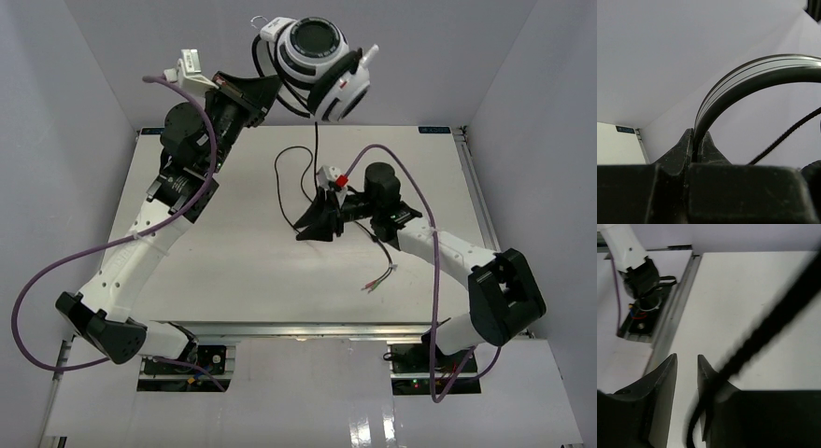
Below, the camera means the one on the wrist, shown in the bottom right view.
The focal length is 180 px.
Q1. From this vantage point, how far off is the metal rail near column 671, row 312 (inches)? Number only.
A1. 19.9

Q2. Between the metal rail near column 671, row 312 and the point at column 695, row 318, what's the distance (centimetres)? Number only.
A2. 7.4

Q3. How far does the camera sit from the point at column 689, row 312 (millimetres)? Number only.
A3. 498

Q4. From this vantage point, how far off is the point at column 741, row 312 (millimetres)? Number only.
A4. 479

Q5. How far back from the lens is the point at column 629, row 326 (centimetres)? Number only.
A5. 48.5

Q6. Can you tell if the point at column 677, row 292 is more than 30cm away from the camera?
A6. yes

